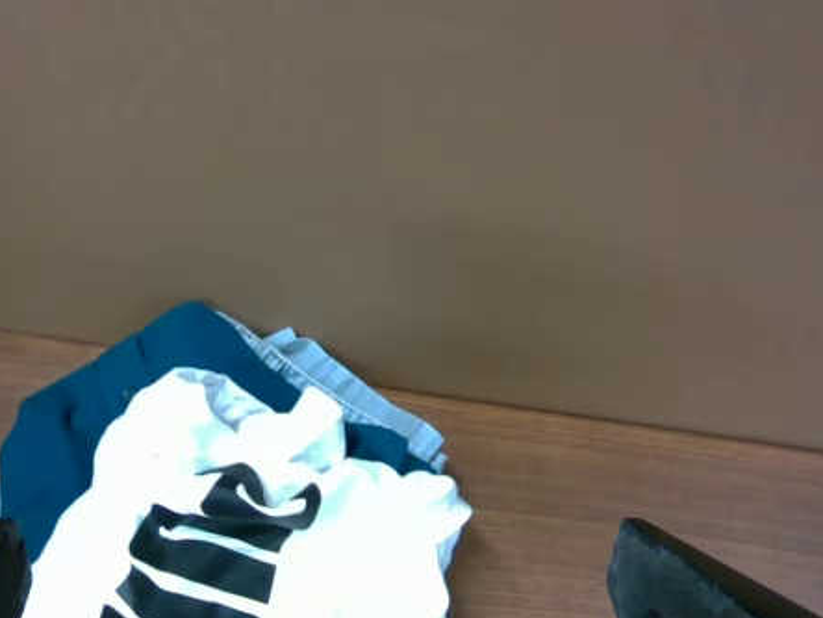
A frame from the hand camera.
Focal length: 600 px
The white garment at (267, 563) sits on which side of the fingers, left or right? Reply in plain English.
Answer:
Relative to the end effector, the white garment at (267, 563) falls on the left.
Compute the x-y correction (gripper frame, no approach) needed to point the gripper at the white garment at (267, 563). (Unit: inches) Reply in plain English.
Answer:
The sideways and vertical offset from the gripper's axis to the white garment at (267, 563) is 1.2 inches left and 7.3 inches down.
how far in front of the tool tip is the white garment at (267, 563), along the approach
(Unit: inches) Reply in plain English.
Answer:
Depth-wise, along the approach, the white garment at (267, 563) lies in front of the fingers by 6.8 inches.
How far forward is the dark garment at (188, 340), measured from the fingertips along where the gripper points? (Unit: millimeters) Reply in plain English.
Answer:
Only counting the approach direction, the dark garment at (188, 340) is forward of the fingertip plane by 305 millimeters.
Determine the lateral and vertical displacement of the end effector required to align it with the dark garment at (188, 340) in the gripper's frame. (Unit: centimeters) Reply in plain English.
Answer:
The alignment correction needed for the dark garment at (188, 340) in the tool frame is 9.5 centimeters left and 11.6 centimeters down.
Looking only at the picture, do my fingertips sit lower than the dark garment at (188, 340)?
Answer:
Yes.
